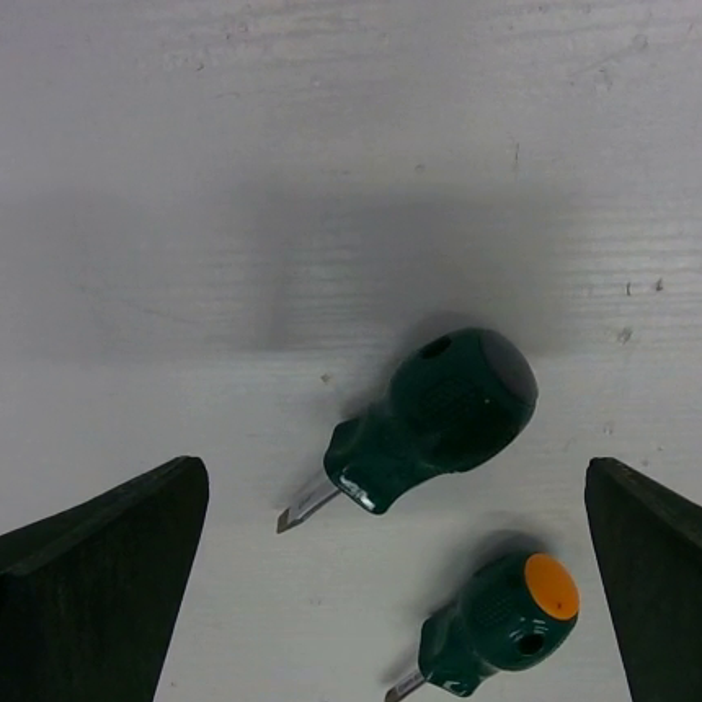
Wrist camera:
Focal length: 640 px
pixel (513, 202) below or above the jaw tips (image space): above
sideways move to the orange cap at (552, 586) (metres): 0.046 right
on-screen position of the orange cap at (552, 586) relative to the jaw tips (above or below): below
